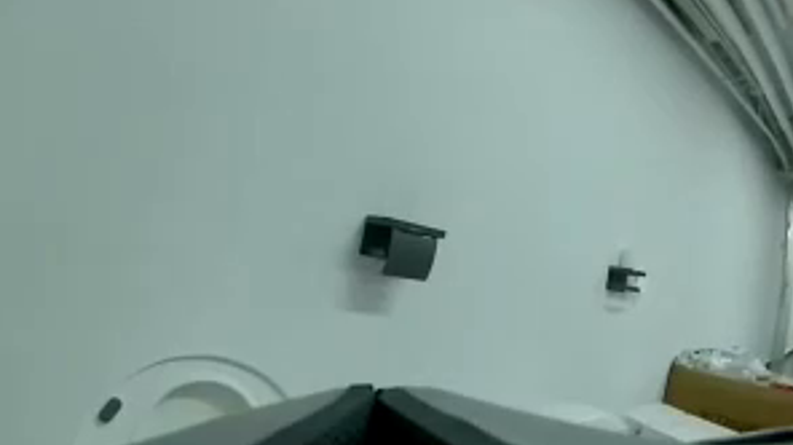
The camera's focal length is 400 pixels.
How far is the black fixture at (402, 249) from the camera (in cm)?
94.4
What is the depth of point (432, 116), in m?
1.075
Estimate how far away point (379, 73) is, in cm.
100.2
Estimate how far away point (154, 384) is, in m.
0.496
